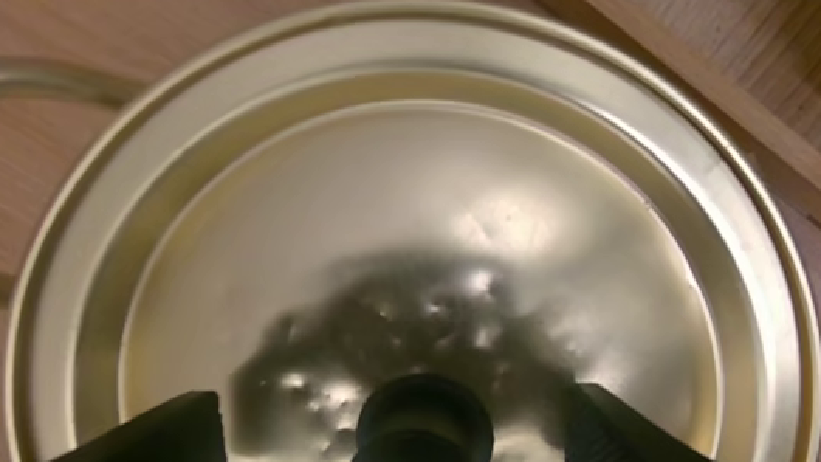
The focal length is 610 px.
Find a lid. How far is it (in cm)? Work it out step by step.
Location: (377, 193)
Edges: (13, 323), (814, 323)
Apparent size = 814 - 13 = 801 px
Physical size ~ 16.1 cm
Distance = focal length * physical size / apparent size = 610 * 16.1 / 801 = 12.3 cm
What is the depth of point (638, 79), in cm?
11.6
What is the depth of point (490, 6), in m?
0.112
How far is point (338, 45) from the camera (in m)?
0.112
